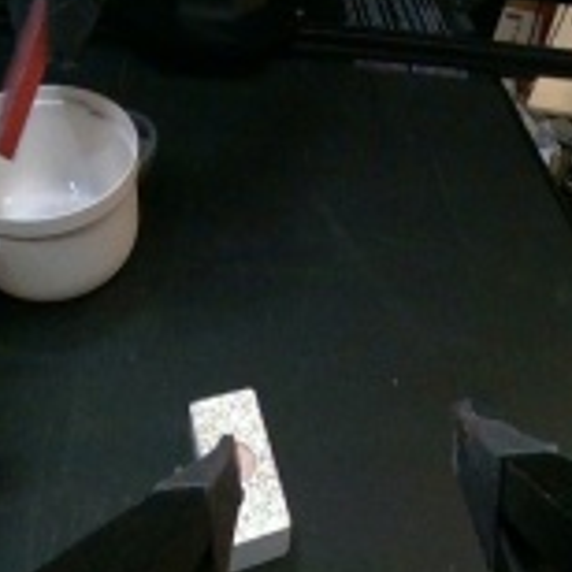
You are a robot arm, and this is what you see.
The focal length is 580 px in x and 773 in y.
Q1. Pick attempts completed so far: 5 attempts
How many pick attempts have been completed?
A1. 5 attempts

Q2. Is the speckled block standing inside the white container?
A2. No, the speckled block is lying on the dark surface.

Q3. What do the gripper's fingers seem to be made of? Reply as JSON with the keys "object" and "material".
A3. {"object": "gripper fingers", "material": "dark plastic or rubber"}

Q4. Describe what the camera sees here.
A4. A dark tabletop fills most of the view, with a rounded white pot on the left and a pale speckled block near the bottom. Two dark gripper fingers reach in from the lower edge, and part of a red object shows at the upper left. Some blurry clutter is visible in the background.

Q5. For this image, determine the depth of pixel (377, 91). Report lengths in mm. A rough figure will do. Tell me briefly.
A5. 579 millimetres.

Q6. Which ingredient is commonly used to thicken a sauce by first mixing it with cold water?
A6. Cornstarch

